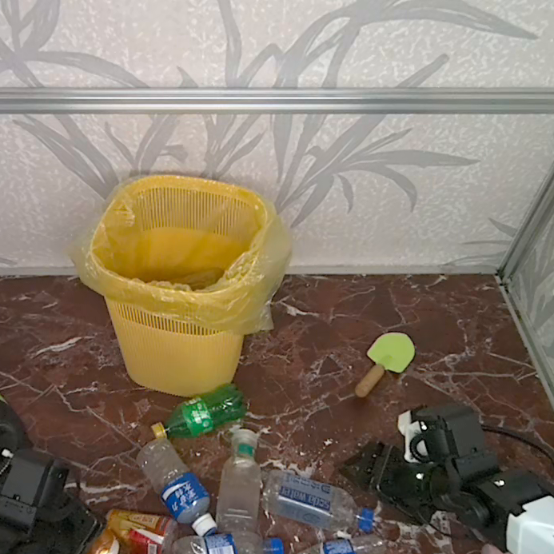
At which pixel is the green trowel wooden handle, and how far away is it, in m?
(395, 351), 1.107 m
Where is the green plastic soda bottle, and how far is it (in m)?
(226, 405), 0.973 m
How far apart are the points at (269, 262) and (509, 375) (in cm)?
56.6
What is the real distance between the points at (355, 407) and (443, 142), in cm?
50.4
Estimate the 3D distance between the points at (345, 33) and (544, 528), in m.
0.75
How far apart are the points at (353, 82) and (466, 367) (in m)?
0.55
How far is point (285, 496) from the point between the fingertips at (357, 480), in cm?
10.7
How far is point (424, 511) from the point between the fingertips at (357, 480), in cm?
14.4
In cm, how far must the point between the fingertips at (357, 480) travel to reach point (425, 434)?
18.8
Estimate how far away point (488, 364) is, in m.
1.10
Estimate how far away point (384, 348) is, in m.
1.11
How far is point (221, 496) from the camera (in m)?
0.88
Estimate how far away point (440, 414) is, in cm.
67.3
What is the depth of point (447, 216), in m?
1.20
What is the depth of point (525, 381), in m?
1.08
